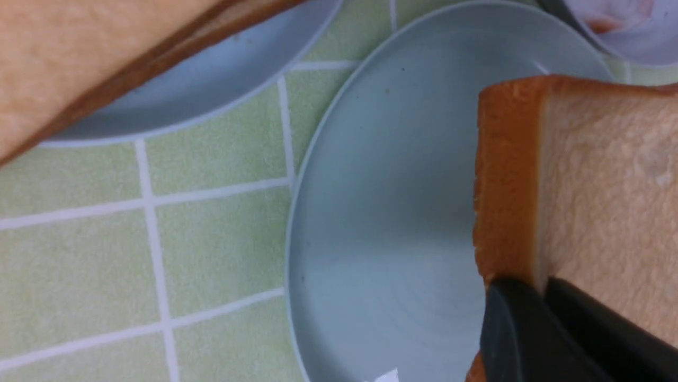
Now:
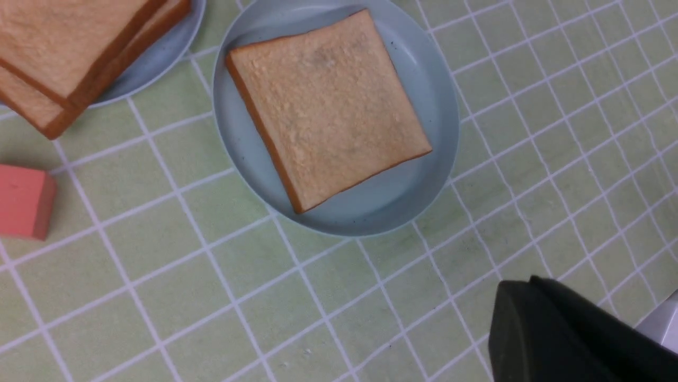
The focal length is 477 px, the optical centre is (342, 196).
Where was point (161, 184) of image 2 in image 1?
[142, 304]
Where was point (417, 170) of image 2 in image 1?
hidden
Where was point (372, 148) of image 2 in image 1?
hidden
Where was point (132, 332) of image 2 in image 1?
out of view
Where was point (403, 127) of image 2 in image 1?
hidden
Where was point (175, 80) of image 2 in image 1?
[237, 107]
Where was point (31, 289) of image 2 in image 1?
out of view
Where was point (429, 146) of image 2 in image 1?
hidden
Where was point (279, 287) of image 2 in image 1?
out of view
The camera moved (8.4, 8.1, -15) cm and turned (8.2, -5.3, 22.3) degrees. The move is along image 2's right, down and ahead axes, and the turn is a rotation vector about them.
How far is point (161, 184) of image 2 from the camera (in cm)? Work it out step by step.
In image 1: (142, 304)
Lens distortion: small
Corrected for the turn = (142, 304) rotated by (-8.2, 5.3, -22.3) degrees = (252, 435)
Parallax in y = 435 - 184 = 251 px
Pixels from centre = 435 - 196 = 239 px
Depth = (focal length * move down - pixels from centre * move ahead) / parallax = (477 * 8.1 - 239 * (-15)) / 251 = (3863.7 - (-3585)) / 251 = 7448.7 / 251 = 29.7 cm
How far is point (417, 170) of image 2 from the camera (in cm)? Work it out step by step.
In image 1: hidden, so can't triangulate
Depth ≈ 36.9 cm
